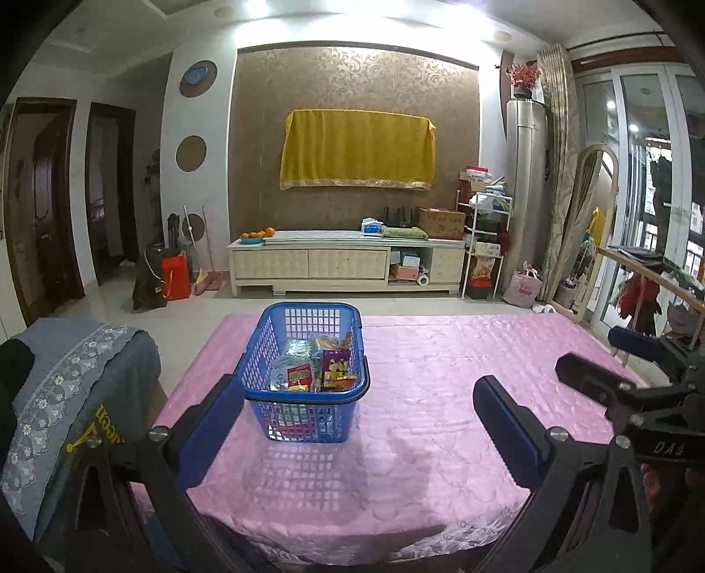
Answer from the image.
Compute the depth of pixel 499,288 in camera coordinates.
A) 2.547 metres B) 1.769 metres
B)
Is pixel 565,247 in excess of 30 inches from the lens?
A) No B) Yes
B)
